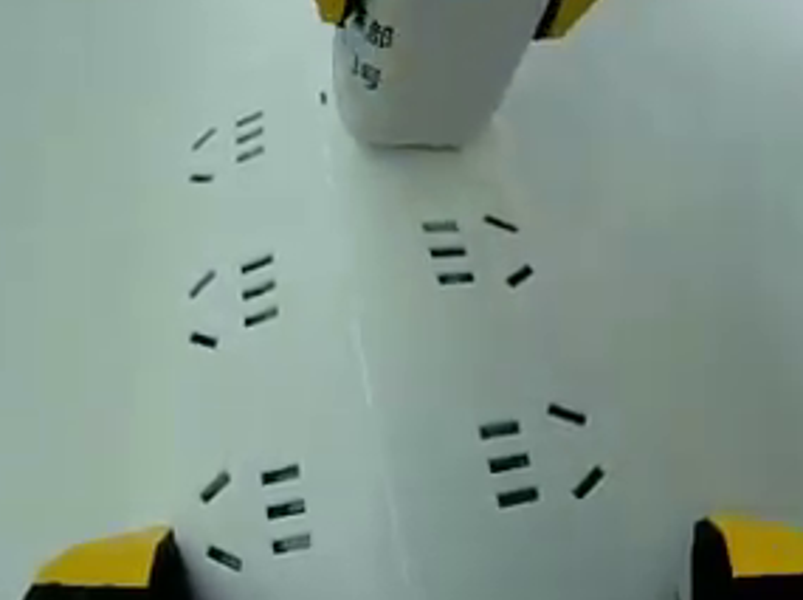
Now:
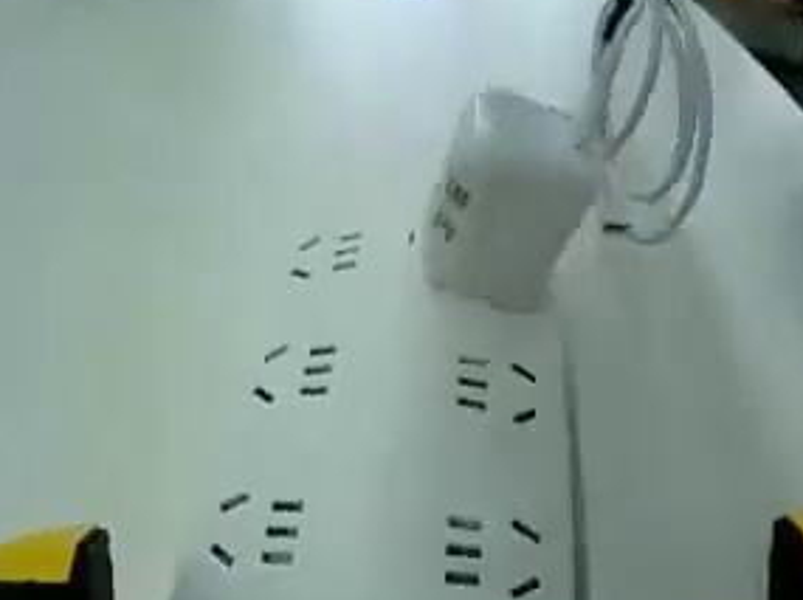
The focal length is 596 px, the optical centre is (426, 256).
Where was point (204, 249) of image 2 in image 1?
[186, 120]
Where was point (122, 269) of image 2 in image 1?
[96, 158]
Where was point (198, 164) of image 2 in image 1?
[167, 31]
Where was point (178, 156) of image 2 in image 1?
[144, 26]
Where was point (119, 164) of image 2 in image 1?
[80, 47]
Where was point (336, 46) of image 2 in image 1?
out of view
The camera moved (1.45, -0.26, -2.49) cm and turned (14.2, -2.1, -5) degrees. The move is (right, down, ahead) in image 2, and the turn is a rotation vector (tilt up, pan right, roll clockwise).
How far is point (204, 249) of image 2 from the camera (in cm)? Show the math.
Same point in image 1: (186, 120)
Lens distortion: too large to triangulate
Depth ≈ 23.0 cm
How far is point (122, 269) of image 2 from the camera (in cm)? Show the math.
Same point in image 1: (96, 158)
Lens distortion: too large to triangulate
Depth ≈ 22.1 cm
